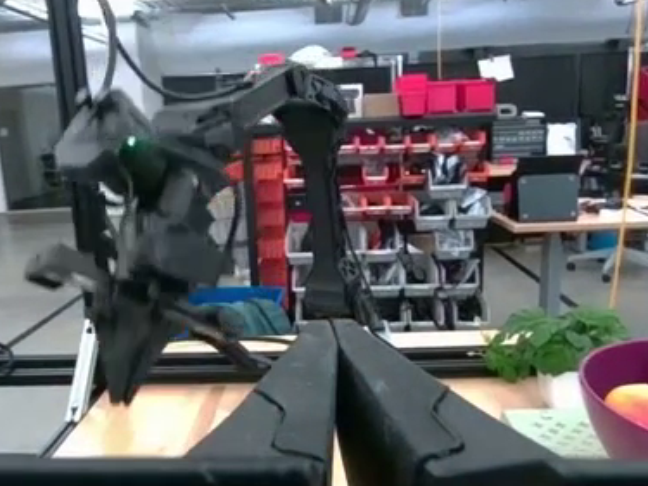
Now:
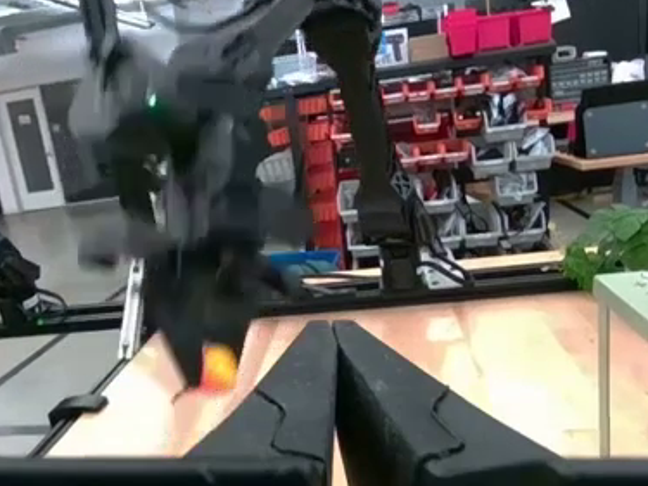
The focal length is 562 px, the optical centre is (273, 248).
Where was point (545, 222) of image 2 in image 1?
[478, 277]
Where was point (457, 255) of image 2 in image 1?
[394, 308]
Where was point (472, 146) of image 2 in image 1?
[416, 200]
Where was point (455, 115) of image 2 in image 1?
[402, 169]
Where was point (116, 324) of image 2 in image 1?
[66, 381]
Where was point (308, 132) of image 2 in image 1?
[261, 170]
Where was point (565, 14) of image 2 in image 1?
[509, 75]
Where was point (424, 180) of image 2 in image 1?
[369, 229]
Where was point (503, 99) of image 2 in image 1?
[447, 160]
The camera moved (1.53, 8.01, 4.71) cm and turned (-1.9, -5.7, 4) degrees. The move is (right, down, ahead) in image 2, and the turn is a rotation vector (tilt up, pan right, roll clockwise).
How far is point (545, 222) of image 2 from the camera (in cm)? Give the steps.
Match in image 1: (478, 277)
Lens distortion: small
Without the rotation = (478, 277) rotated by (1.9, 5.7, -4) degrees = (545, 242)
Shift in y = 242 - 222 = 20 px
Pixels from centre = 242 - 248 = -6 px
Depth = (focal length · move down - pixels from centre · move ahead) / shift = (562 · 8.01 - (-6) · 4.71) / 20 = (4501.62 - (-28.26)) / 20 = 4529.88 / 20 = 226.5 cm
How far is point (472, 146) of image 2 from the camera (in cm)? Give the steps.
Match in image 1: (416, 200)
Lens distortion: small
Without the rotation = (416, 200) rotated by (1.9, 5.7, -4) degrees = (473, 167)
Shift in y = 167 - 146 = 21 px
Pixels from centre = 167 - 248 = -81 px
Depth = (focal length · move down - pixels from centre · move ahead) / shift = (562 · 8.01 - (-81) · 4.71) / 21 = (4501.62 - (-381.51)) / 21 = 4883.13 / 21 = 232.5 cm
